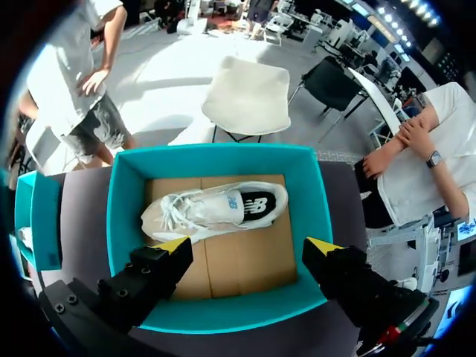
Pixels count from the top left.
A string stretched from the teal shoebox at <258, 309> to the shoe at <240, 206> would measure 20.0 centimeters.
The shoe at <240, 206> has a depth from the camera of 27.0 centimeters.
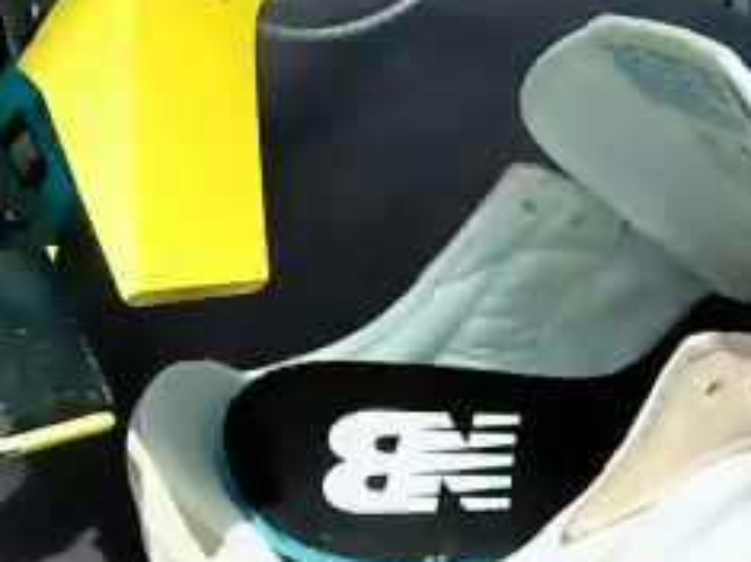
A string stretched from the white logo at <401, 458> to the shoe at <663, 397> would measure 5.7 centimeters.
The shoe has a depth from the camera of 12.3 centimeters.
